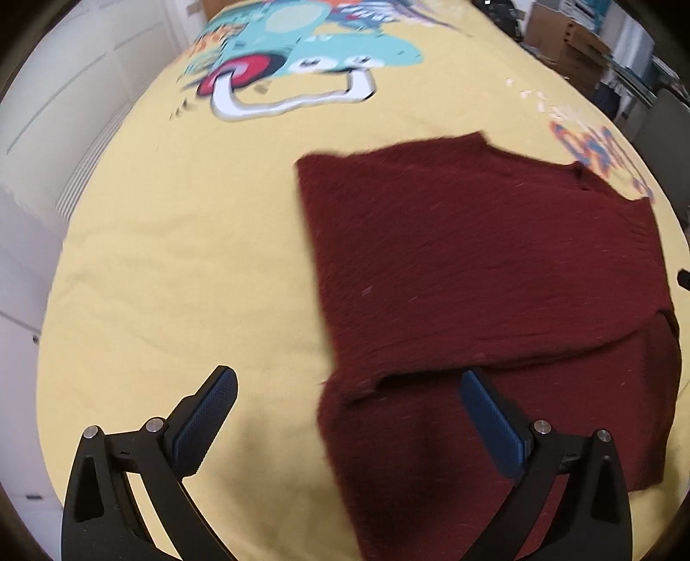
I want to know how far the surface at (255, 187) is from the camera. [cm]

22.9 cm.

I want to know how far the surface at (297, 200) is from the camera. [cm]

22.0 cm.

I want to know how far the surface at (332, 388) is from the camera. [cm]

15.8 cm.

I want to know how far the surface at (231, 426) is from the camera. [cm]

16.0 cm.

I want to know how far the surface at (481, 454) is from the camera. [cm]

14.3 cm.

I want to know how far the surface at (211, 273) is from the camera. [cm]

20.0 cm.

